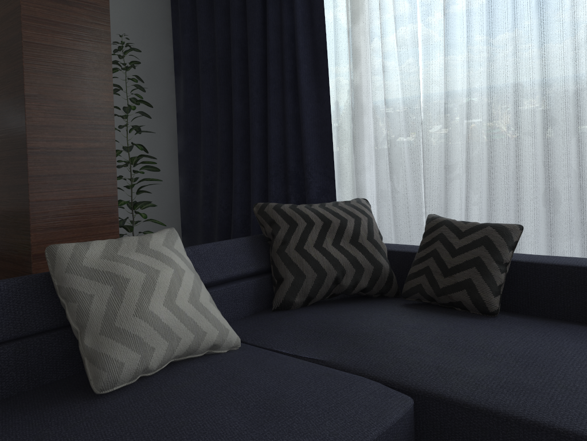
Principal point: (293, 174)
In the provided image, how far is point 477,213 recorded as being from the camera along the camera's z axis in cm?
274

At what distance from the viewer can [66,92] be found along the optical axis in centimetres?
253

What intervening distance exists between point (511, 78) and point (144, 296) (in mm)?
2087

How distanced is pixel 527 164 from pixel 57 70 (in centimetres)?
239

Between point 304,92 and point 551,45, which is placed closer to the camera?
point 551,45

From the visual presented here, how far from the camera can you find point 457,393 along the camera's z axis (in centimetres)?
128

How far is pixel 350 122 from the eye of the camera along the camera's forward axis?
327cm

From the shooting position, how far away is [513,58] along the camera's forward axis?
2.56 meters

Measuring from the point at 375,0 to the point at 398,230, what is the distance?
140 centimetres

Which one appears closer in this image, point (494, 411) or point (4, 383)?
point (494, 411)

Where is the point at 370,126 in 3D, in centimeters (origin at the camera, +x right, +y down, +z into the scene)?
(48, -31, 317)

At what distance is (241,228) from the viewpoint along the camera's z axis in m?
3.79

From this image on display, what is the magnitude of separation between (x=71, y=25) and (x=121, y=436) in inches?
82.5

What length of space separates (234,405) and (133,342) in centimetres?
34

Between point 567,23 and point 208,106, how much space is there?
2.54 m

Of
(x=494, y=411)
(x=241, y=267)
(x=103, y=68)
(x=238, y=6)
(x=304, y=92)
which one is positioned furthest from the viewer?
(x=238, y=6)

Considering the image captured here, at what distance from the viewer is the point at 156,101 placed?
4142 mm

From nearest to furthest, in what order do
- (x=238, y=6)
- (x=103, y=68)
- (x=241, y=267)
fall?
(x=241, y=267) < (x=103, y=68) < (x=238, y=6)

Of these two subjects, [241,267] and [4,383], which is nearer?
[4,383]

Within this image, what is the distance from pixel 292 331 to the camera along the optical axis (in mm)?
1790

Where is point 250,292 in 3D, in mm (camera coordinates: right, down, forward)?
(-174, 478, 2067)

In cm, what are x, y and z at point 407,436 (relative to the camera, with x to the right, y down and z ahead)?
(28, 64, 124)

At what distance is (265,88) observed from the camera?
12.0ft
